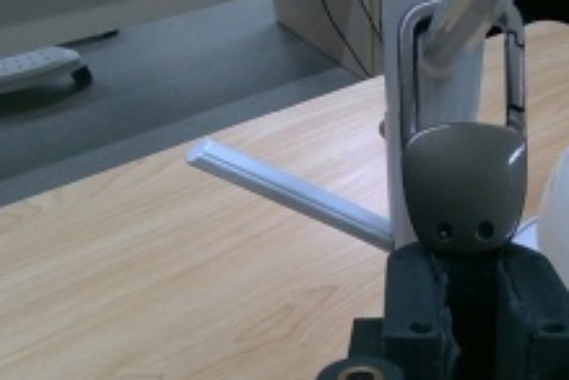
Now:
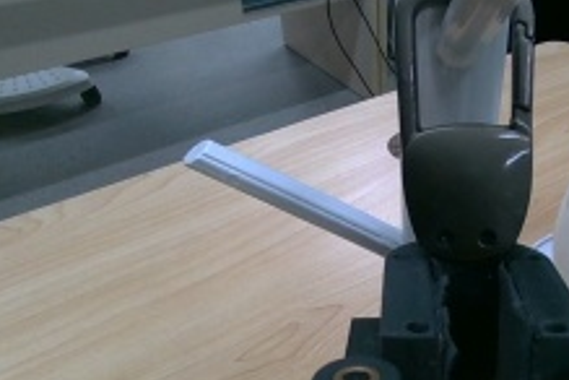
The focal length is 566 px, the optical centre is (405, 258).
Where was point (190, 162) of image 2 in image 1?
[192, 160]
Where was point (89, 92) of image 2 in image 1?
[80, 72]
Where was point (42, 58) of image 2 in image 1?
[31, 39]
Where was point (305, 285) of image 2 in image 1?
[299, 267]
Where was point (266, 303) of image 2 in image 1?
[262, 285]
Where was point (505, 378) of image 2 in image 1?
on the gripper
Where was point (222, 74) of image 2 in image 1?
[213, 52]
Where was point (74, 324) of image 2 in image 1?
[77, 307]
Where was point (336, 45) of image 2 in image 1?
[328, 22]
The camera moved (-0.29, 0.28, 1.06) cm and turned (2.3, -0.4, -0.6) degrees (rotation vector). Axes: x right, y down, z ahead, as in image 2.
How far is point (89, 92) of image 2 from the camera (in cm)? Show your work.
Match in image 1: (80, 72)
Lens distortion: small
Without the rotation = (80, 72) rotated by (-2.3, 0.4, 0.6) degrees = (91, 94)
Parallax in x = 91 − 89 = 2 px, too small to triangulate
Depth ≈ 173.4 cm
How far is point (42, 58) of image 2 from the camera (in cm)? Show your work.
Match in image 1: (31, 39)
Lens distortion: small
Without the rotation = (31, 39) rotated by (-2.3, 0.4, 0.6) degrees = (44, 62)
Parallax in y = 62 − 58 = 4 px, too small to triangulate
Depth ≈ 117.2 cm
